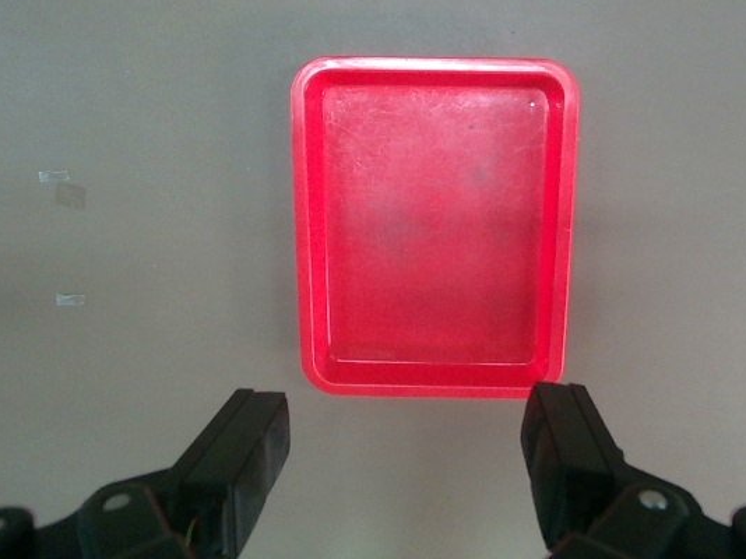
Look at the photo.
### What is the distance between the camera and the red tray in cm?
Measured from the camera, the red tray is 53.2 cm away.

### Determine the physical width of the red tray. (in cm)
The red tray is approximately 26.3 cm in width.

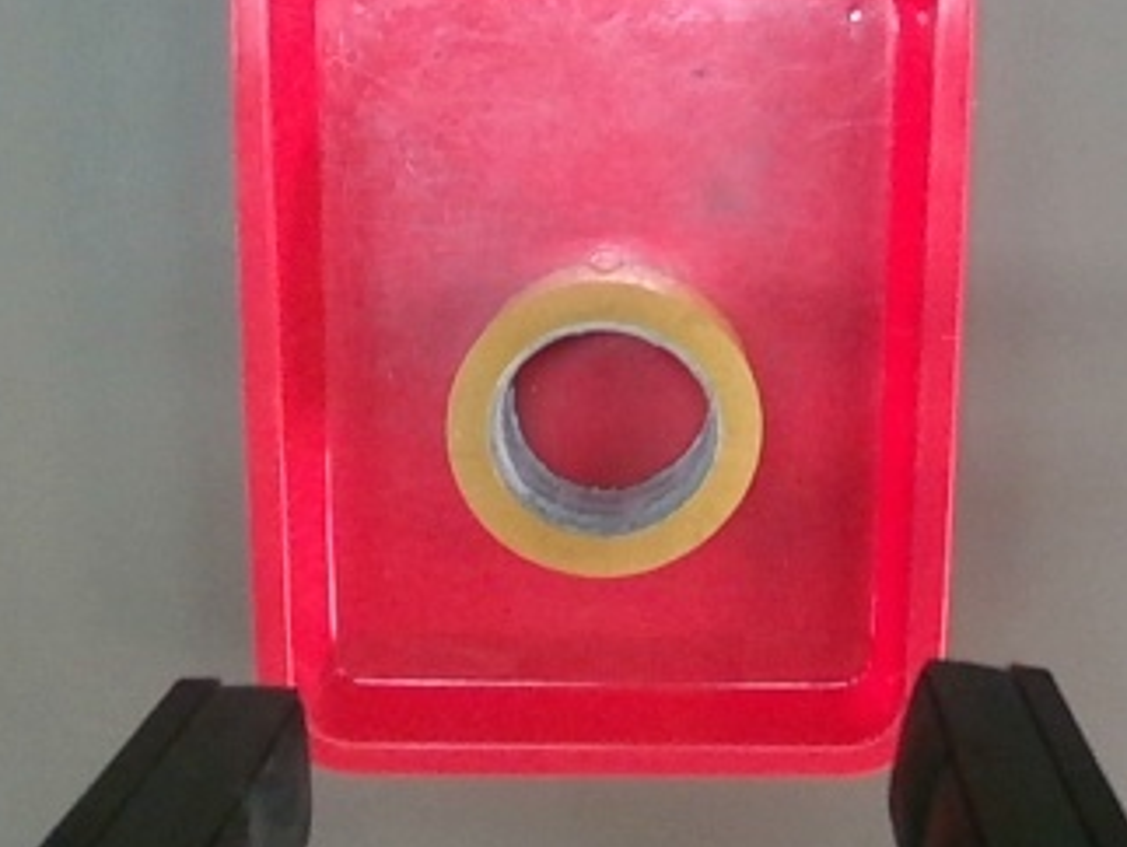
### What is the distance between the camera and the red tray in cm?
Measured from the camera, the red tray is 51.5 cm away.

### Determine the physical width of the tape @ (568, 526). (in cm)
The tape @ (568, 526) is approximately 11.1 cm in width.

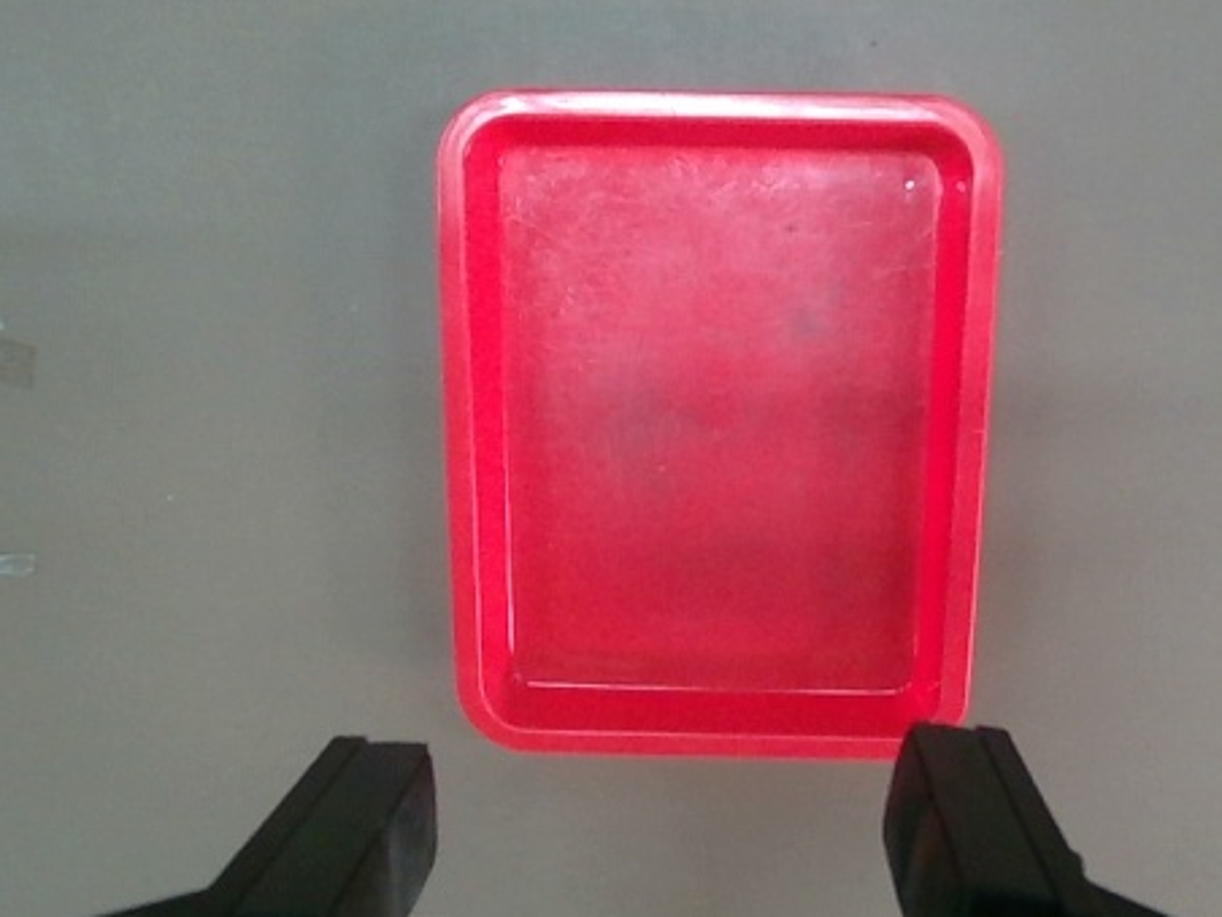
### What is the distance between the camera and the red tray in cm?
Measured from the camera, the red tray is 52.6 cm away.

